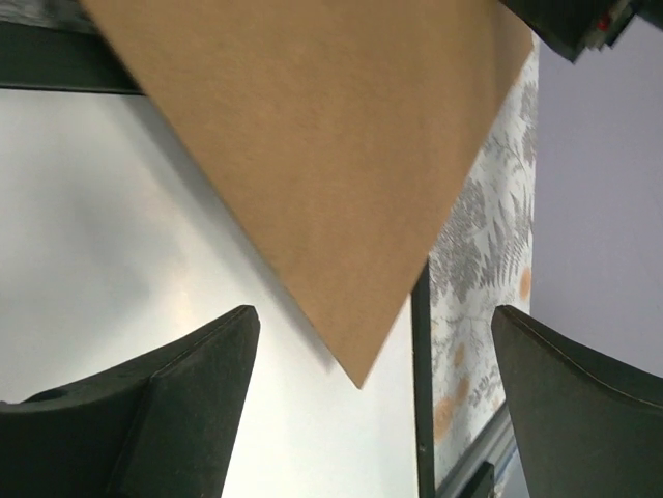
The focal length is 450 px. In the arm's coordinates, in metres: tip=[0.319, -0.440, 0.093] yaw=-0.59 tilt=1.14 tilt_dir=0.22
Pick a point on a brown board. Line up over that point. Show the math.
Brown board: pixel (327, 99)
Going straight down, the gripper lands at: (234, 282)
Gap right in the picture ~ 0.043 m
Gap up in the picture ~ 0.080 m
Picture right, in the arm's axes = (cos(yaw), sin(yaw)) = (cos(-0.59), sin(-0.59)) = (0.831, -0.556)
Picture up, in the arm's axes = (-sin(yaw), cos(yaw)) = (0.556, 0.831)
Move = gap right * picture right + gap up * picture up = 0.043 * (0.831, -0.556) + 0.080 * (0.556, 0.831) = (0.080, 0.043) m
Target = tip + move = (0.319, -0.440) + (0.080, 0.043) = (0.399, -0.397) m
Length of the move = sqrt(0.080**2 + 0.043**2) = 0.091 m
Already lined up (within 0.02 m)? 0.091 >= 0.02, so no
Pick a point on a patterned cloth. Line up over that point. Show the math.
Patterned cloth: pixel (480, 254)
Going straight down, the gripper lands at: (234, 282)
Gap right in the picture ~ 0.265 m
Gap up in the picture ~ -0.022 m (measured parallel to the ground, though from here the point appears above the landing spot)
Picture right, in the arm's axes = (cos(yaw), sin(yaw)) = (cos(-0.59), sin(-0.59)) = (0.831, -0.556)
Picture up, in the arm's axes = (-sin(yaw), cos(yaw)) = (0.556, 0.831)
Move = gap right * picture right + gap up * picture up = 0.265 * (0.831, -0.556) + (-0.022) * (0.556, 0.831) = (0.208, -0.166) m
Target = tip + move = (0.319, -0.440) + (0.208, -0.166) = (0.527, -0.606) m
Length of the move = sqrt(0.208**2 + (-0.166)**2) = 0.266 m
Already lined up (within 0.02 m)? 0.266 >= 0.02, so no
